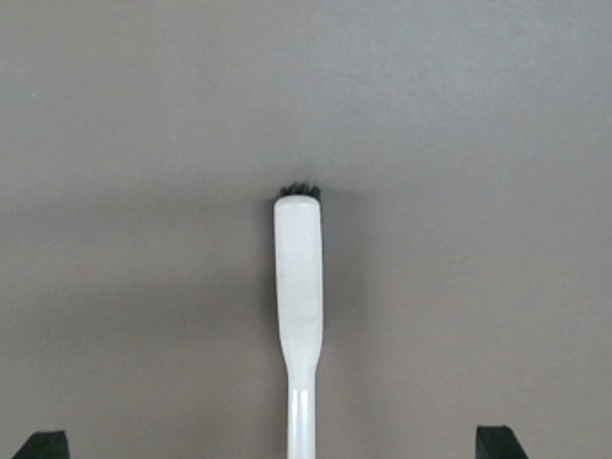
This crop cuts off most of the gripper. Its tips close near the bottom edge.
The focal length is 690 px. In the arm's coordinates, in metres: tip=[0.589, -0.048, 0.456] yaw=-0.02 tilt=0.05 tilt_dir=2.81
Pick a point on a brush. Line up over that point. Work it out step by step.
Brush: pixel (297, 205)
Spot straight below the gripper: (327, 204)
Gap right in the image ≈ -0.023 m
Gap up in the image ≈ 0.005 m
Image right, in the arm's axes = (cos(yaw), sin(yaw)) = (cos(-0.02), sin(-0.02)) = (1.000, -0.020)
Image up, in the arm's axes = (-sin(yaw), cos(yaw)) = (0.020, 1.000)
Move = gap right * image right + gap up * image up = -0.023 * (1.000, -0.020) + 0.005 * (0.020, 1.000) = (-0.023, 0.005) m
New position = tip + move = (0.589, -0.048) + (-0.023, 0.005) = (0.566, -0.043) m
Distance to move = sqrt((-0.023)^2 + 0.005^2) = 0.024 m
Lined up before moving (within 0.02 m)? 0.024 >= 0.02, so no
